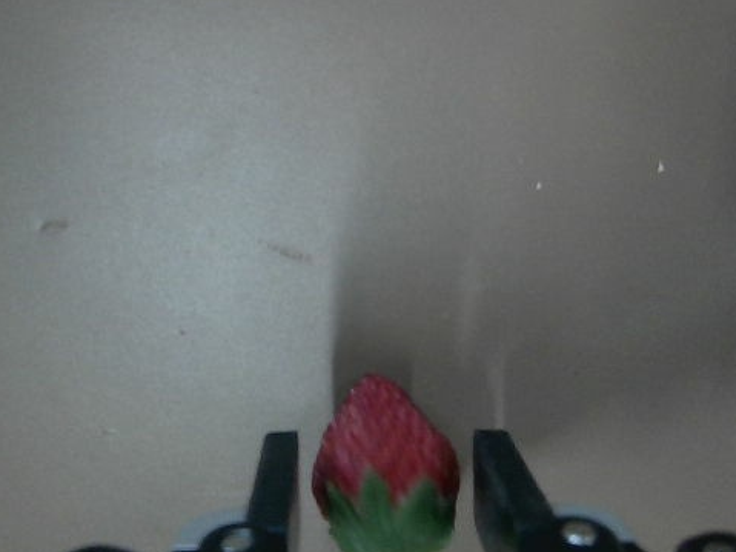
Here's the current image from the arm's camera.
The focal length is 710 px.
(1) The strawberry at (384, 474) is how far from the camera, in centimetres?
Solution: Around 13.9 cm.
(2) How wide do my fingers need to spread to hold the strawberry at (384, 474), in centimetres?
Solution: Around 3.3 cm.
